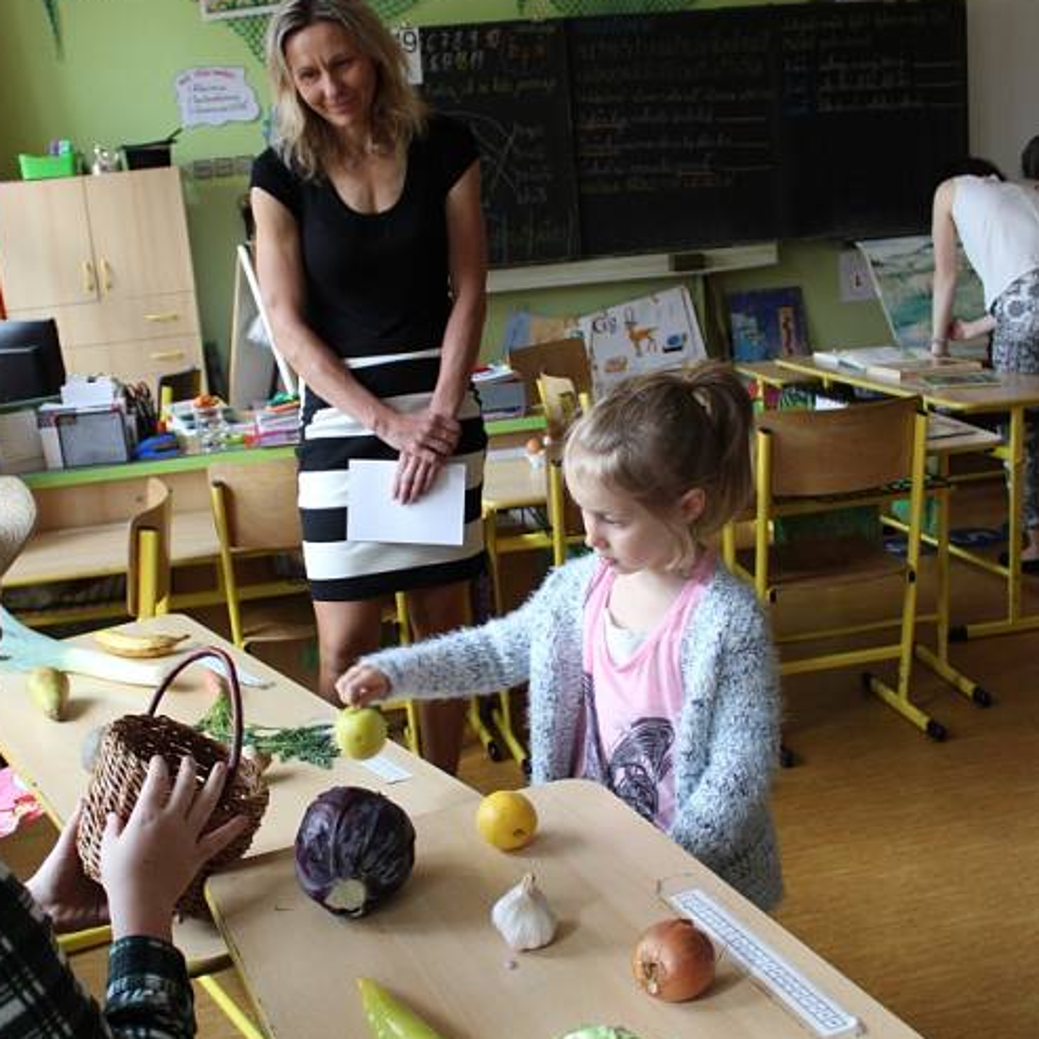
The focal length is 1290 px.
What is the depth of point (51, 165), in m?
5.105
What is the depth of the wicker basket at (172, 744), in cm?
123.0
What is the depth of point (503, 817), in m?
1.260
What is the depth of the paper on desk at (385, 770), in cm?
158.9
